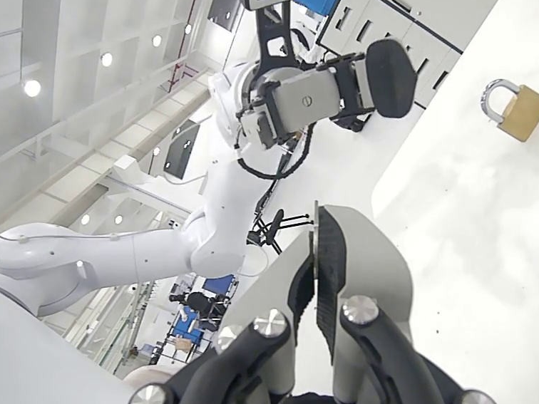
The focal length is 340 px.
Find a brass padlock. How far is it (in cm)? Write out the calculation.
Location: (523, 112)
Edges: (499, 126), (523, 86)
Size in pixels = sqrt((523 - 499)^2 + (126 - 86)^2) = 47 px
Physical size ≈ 4.3 cm
Depth = focal length * physical size / size in pixels = 340 * 4.3 / 47 = 31.1 cm
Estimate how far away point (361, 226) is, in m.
0.107
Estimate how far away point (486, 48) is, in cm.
46.8
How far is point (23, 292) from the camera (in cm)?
44.5
